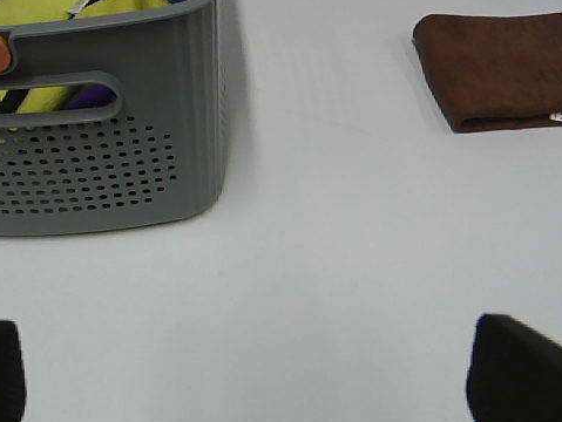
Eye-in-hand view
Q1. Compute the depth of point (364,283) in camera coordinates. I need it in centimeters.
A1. 42.1

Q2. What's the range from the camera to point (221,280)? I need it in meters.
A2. 0.419

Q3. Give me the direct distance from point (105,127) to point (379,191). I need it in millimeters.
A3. 229

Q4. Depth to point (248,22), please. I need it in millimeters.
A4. 628

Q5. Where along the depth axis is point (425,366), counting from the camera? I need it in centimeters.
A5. 38.2

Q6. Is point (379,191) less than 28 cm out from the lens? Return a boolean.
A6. false

